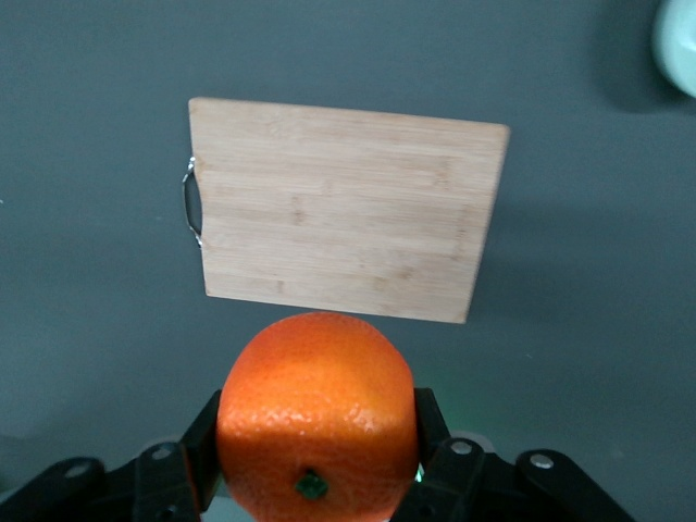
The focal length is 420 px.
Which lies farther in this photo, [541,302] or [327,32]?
[541,302]

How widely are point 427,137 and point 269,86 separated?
17.2 cm

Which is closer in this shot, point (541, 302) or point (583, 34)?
point (583, 34)

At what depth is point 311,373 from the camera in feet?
0.408

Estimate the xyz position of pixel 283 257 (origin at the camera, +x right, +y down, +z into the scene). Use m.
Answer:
(-0.081, -0.010, 0.506)

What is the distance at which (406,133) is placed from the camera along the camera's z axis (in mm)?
432

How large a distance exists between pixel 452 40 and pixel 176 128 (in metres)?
0.303

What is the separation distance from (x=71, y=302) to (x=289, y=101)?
414mm

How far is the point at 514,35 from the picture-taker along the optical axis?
398 millimetres

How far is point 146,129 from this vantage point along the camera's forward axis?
0.464 metres

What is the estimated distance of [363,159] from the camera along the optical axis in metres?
0.446

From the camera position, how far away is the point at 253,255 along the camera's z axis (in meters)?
0.508

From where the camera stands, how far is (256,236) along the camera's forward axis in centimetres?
49.7

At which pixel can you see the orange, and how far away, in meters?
(317, 415), 0.118 meters

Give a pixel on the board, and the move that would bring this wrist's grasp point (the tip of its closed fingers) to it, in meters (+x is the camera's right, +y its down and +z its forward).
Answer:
(345, 225), offset (0.004, -0.108, 0.317)

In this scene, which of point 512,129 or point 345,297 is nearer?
point 512,129

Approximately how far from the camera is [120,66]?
437 mm

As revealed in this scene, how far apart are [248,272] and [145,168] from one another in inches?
6.62

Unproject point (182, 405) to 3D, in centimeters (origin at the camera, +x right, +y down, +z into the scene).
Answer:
(-25.9, 21.4, 64.3)
